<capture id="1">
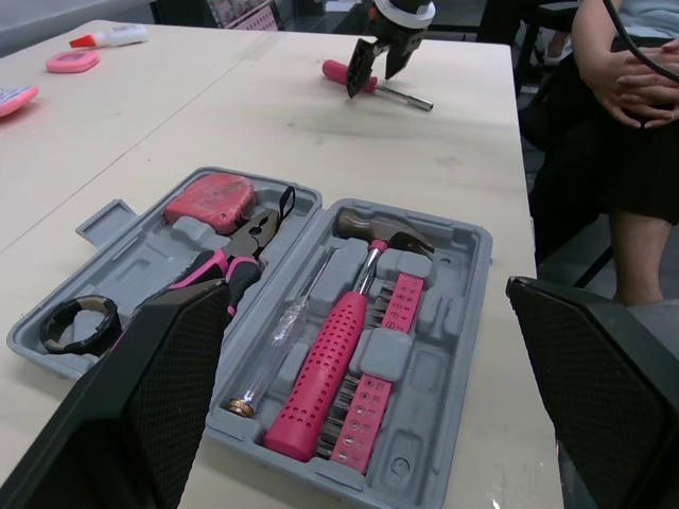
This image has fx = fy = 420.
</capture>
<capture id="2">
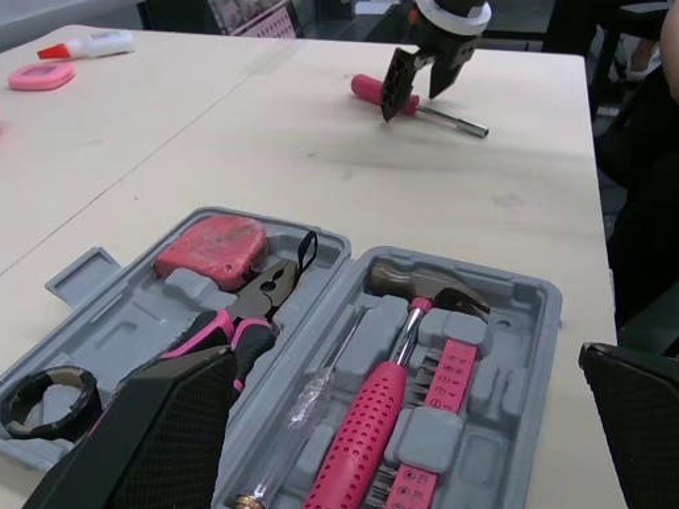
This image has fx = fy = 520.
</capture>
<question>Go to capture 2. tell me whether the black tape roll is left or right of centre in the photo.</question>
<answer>left</answer>
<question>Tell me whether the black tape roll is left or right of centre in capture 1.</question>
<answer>left</answer>
